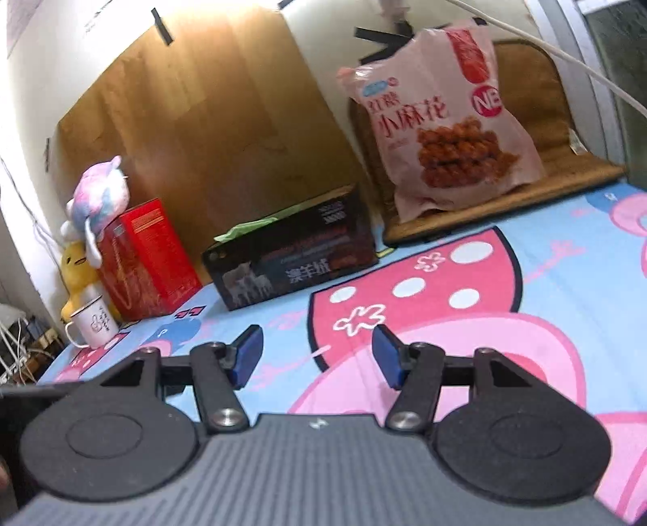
The range from the camera to the surface at (551, 328) is 0.127m.
From the camera's viewpoint, the farther of the surface at (234, 262) and the surface at (88, 141) is the surface at (88, 141).
Of the surface at (144, 179) and the surface at (431, 312), the one sitting further away is the surface at (144, 179).
From the camera's viewpoint, the closer of the surface at (226, 149) and the surface at (219, 232) is the surface at (226, 149).
